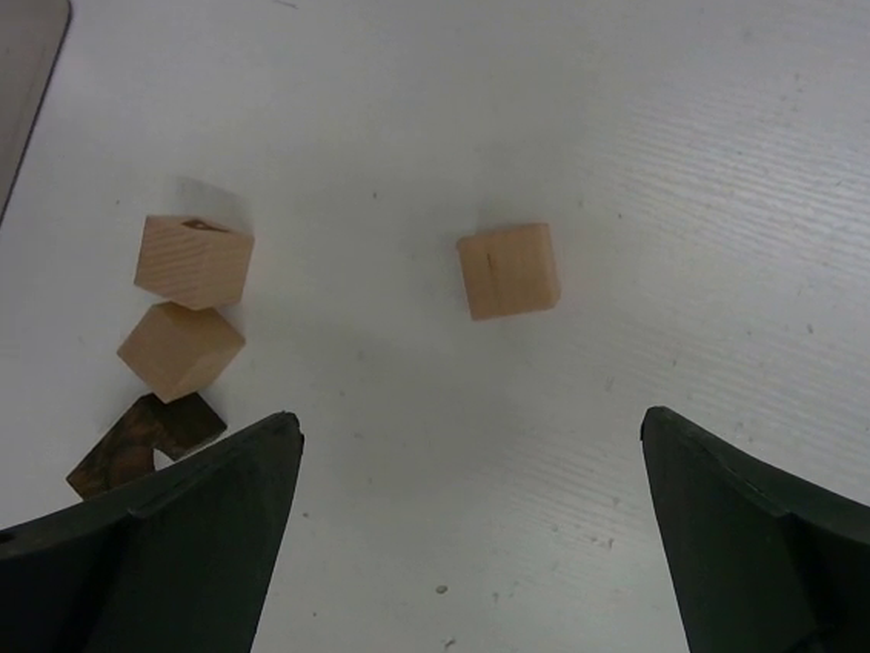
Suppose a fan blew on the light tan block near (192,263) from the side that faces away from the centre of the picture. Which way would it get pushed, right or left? right
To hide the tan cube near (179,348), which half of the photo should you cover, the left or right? left
